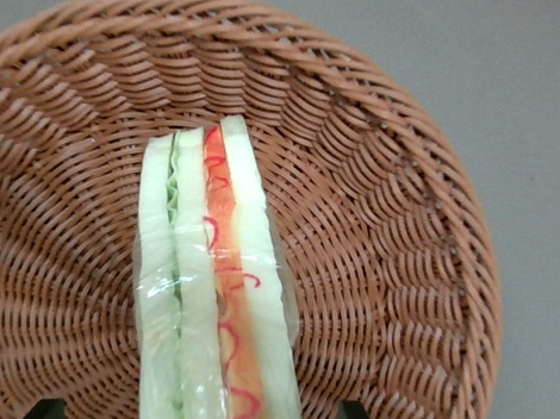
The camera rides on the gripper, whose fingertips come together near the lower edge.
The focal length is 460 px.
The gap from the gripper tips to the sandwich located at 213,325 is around 3.9 centimeters.
